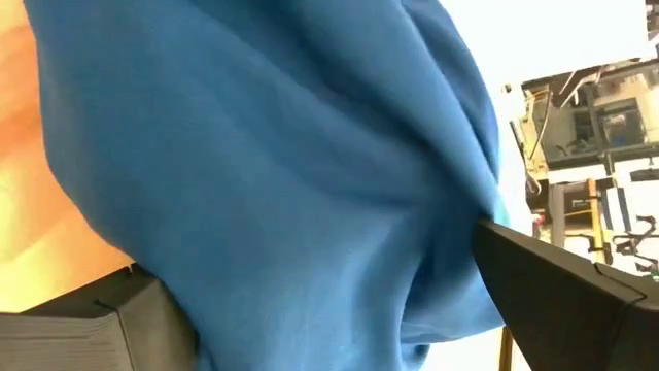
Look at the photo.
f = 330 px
Operator: Which one is more distant from the lens: the surface at (575, 328) or the surface at (654, 241)?
Robot: the surface at (654, 241)
Operator: What is the direct line distance between the surface at (612, 239) and the surface at (594, 199)? [cm]
Robot: 43 cm
Operator: Which of the surface at (524, 327) or the surface at (569, 215) is the shorter distance from the camera?
Robot: the surface at (524, 327)
Operator: Need to know the nearer one: the surface at (478, 215) or the surface at (594, 199).
Robot: the surface at (478, 215)
